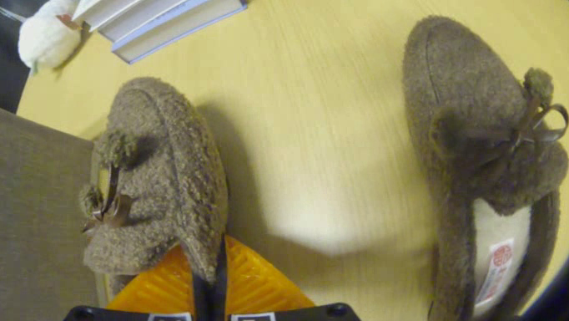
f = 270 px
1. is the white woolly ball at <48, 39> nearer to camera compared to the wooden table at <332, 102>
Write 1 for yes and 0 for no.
0
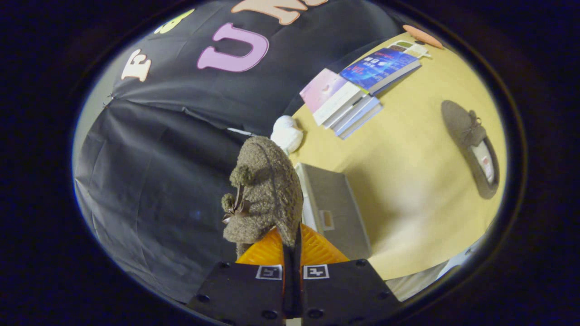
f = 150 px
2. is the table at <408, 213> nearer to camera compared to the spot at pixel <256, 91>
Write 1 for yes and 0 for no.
1
